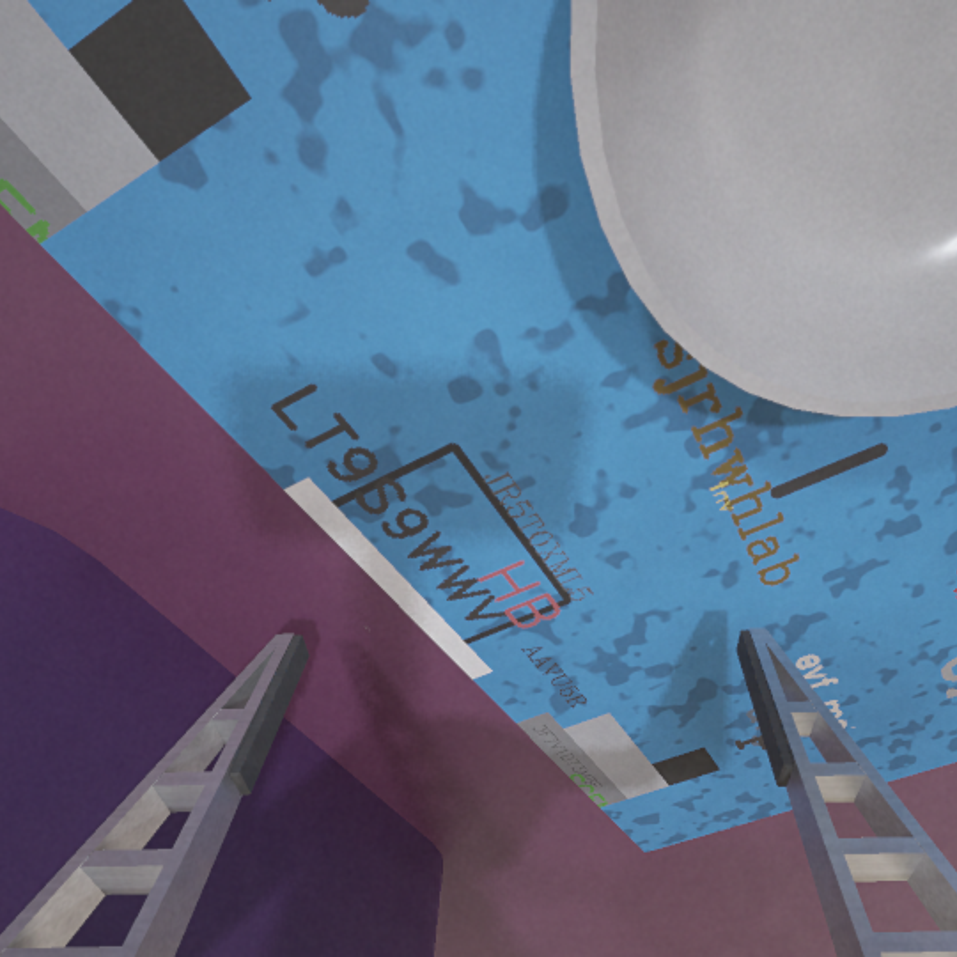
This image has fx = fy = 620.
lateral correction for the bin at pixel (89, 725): left
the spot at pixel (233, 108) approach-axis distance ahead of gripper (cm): 1.1
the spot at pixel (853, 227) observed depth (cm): 10.8
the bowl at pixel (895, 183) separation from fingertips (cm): 12.0
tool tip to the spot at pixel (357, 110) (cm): 11.2
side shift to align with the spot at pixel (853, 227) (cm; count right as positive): +6.1
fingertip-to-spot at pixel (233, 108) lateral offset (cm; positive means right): -4.1
